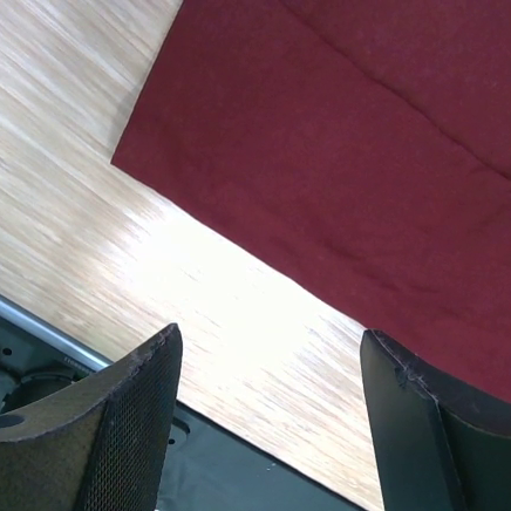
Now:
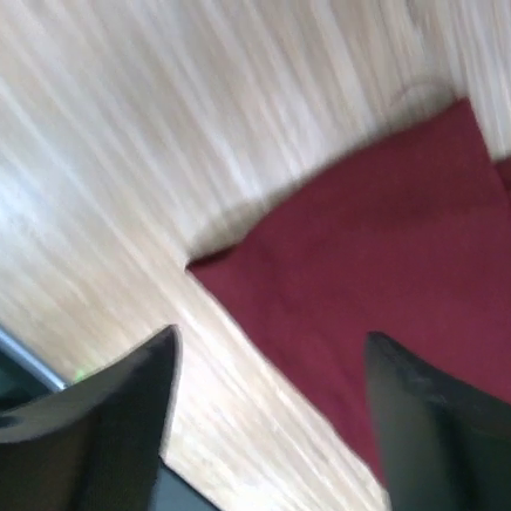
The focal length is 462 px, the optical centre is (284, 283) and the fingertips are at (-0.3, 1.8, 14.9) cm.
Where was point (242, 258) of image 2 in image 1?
[141, 133]
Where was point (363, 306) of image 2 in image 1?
[246, 140]
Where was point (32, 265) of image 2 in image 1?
[8, 221]
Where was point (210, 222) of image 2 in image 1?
[113, 121]
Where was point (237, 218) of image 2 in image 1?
[126, 106]
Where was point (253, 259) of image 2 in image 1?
[149, 130]
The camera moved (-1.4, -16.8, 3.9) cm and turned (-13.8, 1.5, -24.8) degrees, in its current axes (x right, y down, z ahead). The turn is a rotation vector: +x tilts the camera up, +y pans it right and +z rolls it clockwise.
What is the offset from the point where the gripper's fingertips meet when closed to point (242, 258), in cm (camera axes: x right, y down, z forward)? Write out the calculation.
In image 1: (141, 133)
Lens distortion: small
Without the rotation = (141, 133) rotated by (13.8, -1.5, 24.8) degrees = (221, -60)
Parallax in y = -60 − 258 = -318 px
Pixels from centre = -60 − 283 = -343 px
Depth = (focal length × move down − pixels from centre × move ahead) / parallax = (462 × (-16.8) − (-343) × 3.9) / (-318) = (-7761.6 − (-1337.7)) / (-318) = -6423.9 / (-318) = 20.2 cm
Right of the camera = (x − centre x) × depth / focal length = (242 − 284) × 20.2 / 462 = -1.8 cm
Down from the camera = (y − centre y) × depth / focal length = (258 − 283) × 20.2 / 462 = -1.1 cm
Offset = (right, down, depth) − fingertips = (-1.8, -1.1, 20.2) − (-0.3, 1.8, 14.9) = (-1.5, -2.9, 5.3) cm
Between the fingers? no
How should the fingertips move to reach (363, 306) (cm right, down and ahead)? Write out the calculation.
In image 1: (246, 140)
Lens distortion: small
Without the rotation = (246, 140) rotated by (13.8, -1.5, 24.8) degrees = (326, 3)
Parallax in y = 3 − 306 = -303 px
Pixels from centre = 3 − 283 = -280 px
Depth = (focal length × move down − pixels from centre × move ahead) / parallax = (462 × (-16.8) − (-280) × 3.9) / (-303) = (-7761.6 − (-1092)) / (-303) = -6669.6 / (-303) = 22.0 cm
Right of the camera = (x − centre x) × depth / focal length = (363 − 284) × 22.0 / 462 = 3.8 cm
Down from the camera = (y − centre y) × depth / focal length = (306 − 283) × 22.0 / 462 = 1.1 cm
Offset = (right, down, depth) − fingertips = (3.8, 1.1, 22.0) − (-0.3, 1.8, 14.9) = (4.1, -0.7, 7.1) cm
Between the fingers? no
